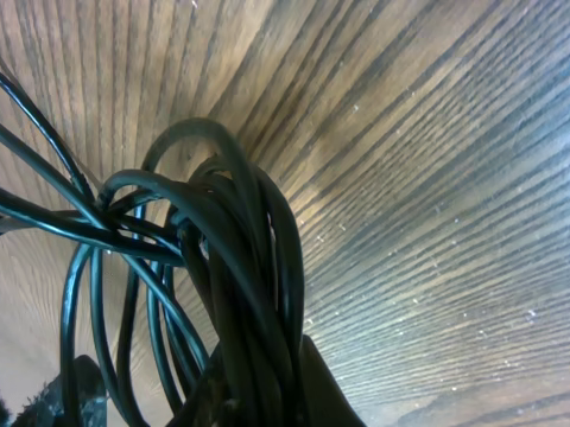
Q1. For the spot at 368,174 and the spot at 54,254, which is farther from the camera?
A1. The spot at 54,254, by depth.

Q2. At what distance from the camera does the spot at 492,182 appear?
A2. Somewhere near 4 in.

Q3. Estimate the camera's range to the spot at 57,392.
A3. 6 in or so.

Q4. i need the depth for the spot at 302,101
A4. It's 5 in away.

